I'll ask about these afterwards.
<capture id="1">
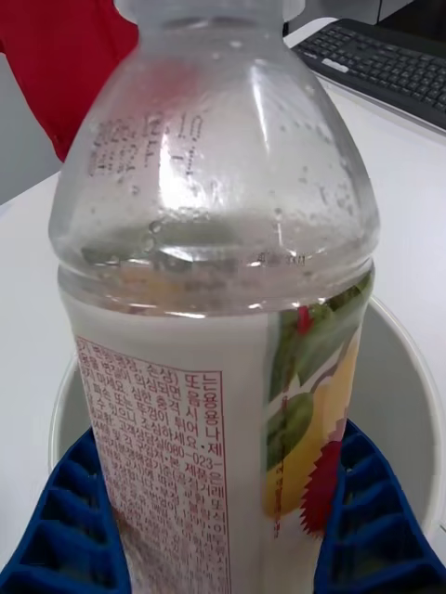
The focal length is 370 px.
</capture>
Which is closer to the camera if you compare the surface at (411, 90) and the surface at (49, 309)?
The surface at (49, 309).
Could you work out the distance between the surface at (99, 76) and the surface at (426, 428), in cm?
About 72.9 centimeters.
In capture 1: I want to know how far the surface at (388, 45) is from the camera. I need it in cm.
About 67.7 centimeters.
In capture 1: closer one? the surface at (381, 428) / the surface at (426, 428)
The surface at (426, 428).
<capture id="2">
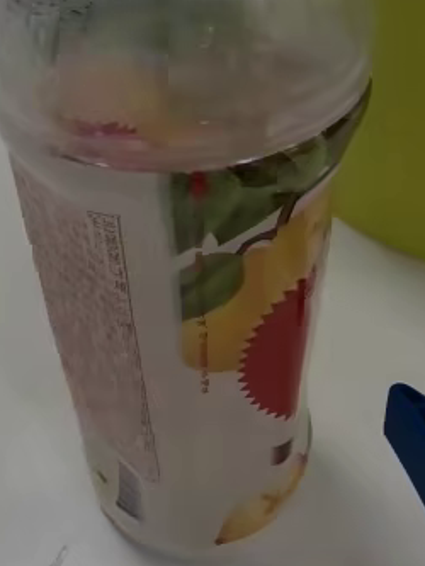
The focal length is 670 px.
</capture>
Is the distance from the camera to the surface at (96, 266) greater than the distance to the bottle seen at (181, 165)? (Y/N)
Y.
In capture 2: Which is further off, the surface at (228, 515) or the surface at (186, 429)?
The surface at (228, 515).
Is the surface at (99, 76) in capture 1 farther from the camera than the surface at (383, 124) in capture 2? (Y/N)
Y.
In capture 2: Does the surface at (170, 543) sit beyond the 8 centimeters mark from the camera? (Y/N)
Y.
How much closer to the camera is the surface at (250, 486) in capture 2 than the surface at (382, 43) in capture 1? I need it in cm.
51.1 centimeters.
